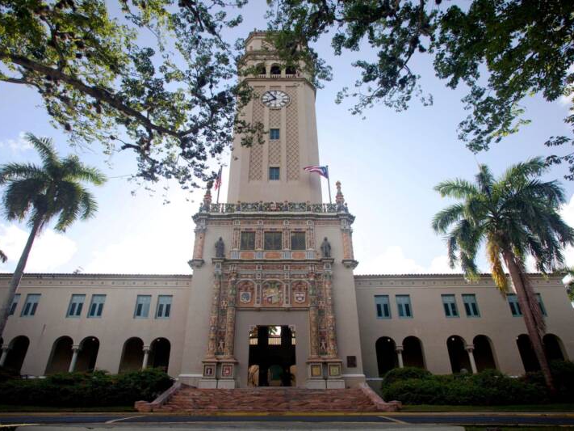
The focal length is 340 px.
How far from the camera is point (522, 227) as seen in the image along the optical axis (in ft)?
65.3

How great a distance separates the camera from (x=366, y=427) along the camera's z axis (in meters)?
5.02

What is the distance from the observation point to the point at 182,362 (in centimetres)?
2130

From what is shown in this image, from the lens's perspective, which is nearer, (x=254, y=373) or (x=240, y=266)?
(x=240, y=266)

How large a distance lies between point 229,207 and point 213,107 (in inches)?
515

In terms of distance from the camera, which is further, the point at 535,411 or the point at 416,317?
the point at 416,317

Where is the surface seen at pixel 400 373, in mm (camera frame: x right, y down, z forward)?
(6209, 8718, 18916)

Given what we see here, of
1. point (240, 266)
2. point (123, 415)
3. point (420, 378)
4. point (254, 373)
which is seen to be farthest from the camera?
point (254, 373)

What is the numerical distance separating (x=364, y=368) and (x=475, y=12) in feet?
68.5

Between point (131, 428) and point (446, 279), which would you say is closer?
point (131, 428)

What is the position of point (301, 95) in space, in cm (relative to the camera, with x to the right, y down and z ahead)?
(130, -1095, 3126)

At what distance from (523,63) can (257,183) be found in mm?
19733

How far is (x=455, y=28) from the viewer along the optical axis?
31.6 ft

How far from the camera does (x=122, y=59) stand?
12246mm

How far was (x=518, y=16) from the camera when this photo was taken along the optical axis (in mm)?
8780

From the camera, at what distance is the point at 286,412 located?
13.9 metres

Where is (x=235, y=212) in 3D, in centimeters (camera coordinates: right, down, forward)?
(-378, -23, 2470)

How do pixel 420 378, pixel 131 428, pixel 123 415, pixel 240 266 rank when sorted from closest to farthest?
pixel 131 428 → pixel 123 415 → pixel 420 378 → pixel 240 266

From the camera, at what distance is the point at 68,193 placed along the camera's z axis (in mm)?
21629

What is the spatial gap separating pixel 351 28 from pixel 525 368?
27216mm

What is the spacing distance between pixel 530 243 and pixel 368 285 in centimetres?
1056

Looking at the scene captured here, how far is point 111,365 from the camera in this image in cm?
2278

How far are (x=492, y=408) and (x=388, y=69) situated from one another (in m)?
14.0
